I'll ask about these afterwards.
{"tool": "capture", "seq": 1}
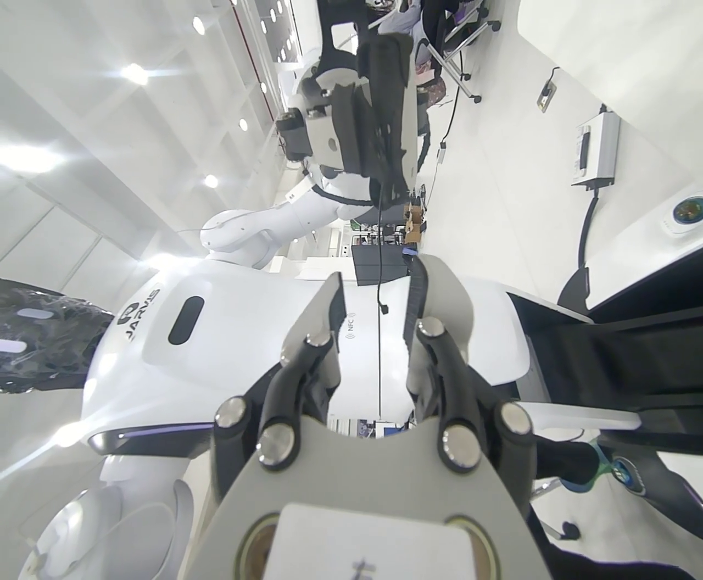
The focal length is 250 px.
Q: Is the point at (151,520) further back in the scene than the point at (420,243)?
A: No
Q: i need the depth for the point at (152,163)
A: 12.1 ft
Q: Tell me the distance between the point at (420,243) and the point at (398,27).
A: 10.2 ft
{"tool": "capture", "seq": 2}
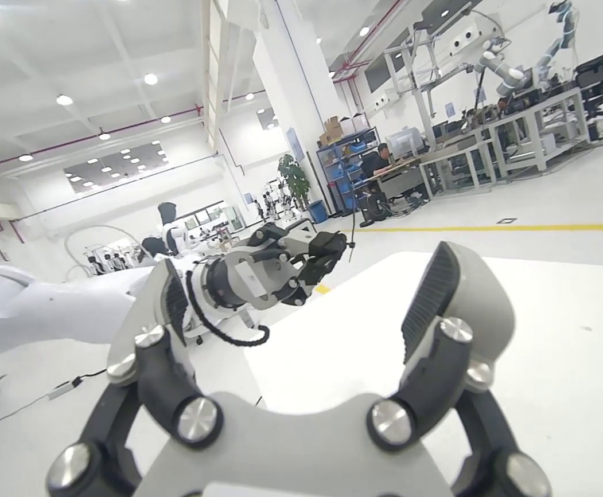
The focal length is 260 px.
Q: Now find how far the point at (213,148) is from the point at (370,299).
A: 23.8 ft
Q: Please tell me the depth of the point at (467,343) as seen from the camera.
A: 0.2 ft
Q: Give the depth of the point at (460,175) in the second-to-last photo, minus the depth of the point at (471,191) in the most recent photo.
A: -2.0 ft
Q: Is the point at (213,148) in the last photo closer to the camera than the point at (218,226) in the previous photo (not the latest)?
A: No
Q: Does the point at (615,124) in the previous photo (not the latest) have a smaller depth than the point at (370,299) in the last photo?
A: No
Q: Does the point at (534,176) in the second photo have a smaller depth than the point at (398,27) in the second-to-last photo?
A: No
